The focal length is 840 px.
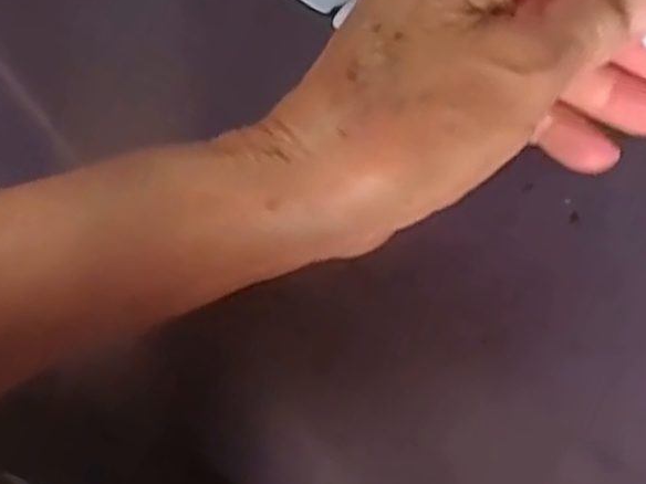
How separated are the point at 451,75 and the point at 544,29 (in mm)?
28

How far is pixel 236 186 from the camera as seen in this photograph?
19.9 centimetres

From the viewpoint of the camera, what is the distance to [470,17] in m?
0.204

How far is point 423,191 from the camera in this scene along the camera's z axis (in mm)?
204

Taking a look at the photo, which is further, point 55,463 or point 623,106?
point 55,463

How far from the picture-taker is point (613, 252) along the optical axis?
0.296m

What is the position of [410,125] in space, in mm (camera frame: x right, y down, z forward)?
(20, -27, 197)

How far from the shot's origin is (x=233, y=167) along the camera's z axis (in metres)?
0.200

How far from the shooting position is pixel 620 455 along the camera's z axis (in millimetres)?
287

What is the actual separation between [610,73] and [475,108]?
0.074 meters

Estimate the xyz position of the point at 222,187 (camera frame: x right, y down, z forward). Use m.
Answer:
(-0.024, -0.013, 0.199)

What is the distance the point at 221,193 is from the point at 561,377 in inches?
5.84

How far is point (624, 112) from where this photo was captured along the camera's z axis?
0.258m

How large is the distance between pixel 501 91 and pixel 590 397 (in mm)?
131

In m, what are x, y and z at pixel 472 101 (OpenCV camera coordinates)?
(0.034, -0.033, 0.200)

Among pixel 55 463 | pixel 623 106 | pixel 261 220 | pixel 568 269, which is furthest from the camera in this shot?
pixel 55 463

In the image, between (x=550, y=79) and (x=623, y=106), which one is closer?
(x=550, y=79)

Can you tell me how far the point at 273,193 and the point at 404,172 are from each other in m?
0.031

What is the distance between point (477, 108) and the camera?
20.0cm

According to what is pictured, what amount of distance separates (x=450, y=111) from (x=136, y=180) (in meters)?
0.077

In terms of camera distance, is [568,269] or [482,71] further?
[568,269]

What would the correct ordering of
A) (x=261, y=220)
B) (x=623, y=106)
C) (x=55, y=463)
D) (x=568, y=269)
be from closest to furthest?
(x=261, y=220)
(x=623, y=106)
(x=568, y=269)
(x=55, y=463)

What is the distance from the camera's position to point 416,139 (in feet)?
0.650
